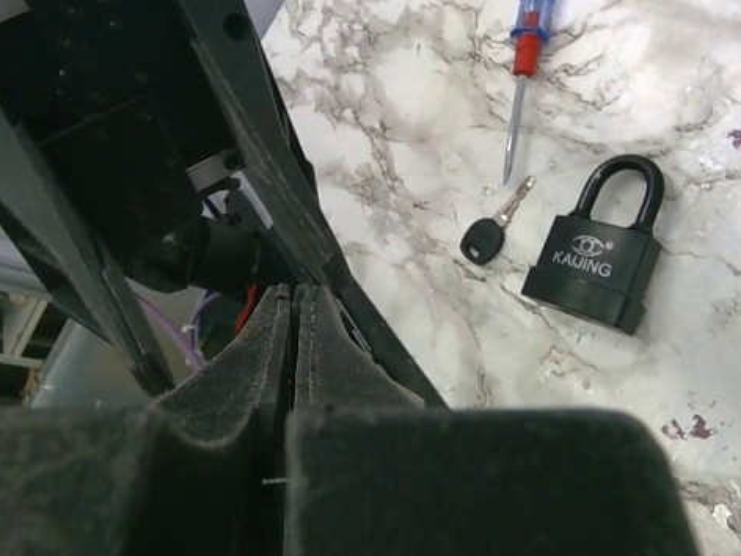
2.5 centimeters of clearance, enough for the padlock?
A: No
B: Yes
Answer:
A: No
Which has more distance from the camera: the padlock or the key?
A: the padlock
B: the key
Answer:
B: the key
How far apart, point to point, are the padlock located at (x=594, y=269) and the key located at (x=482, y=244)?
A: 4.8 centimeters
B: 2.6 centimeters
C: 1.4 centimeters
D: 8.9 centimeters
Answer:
D: 8.9 centimeters
